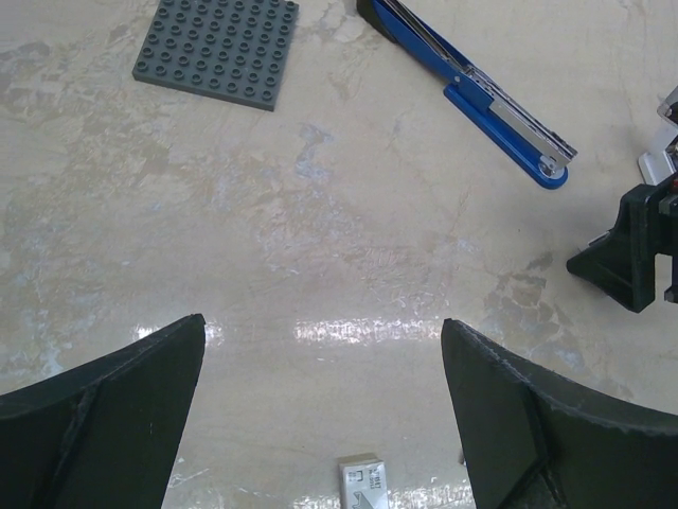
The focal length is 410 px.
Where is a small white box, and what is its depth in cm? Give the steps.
Position in the image: (363, 472)
Opposite edges: (342, 483), (384, 480)
Size in pixels = √((384 - 342)² + (483 - 480)²) = 42 px
Actual size ≈ 3.0 cm
Depth = focal length × actual size / size in pixels = 410 × 3.0 / 42 = 29.3 cm
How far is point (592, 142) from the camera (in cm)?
44.0
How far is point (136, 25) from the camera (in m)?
0.387
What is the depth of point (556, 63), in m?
0.466
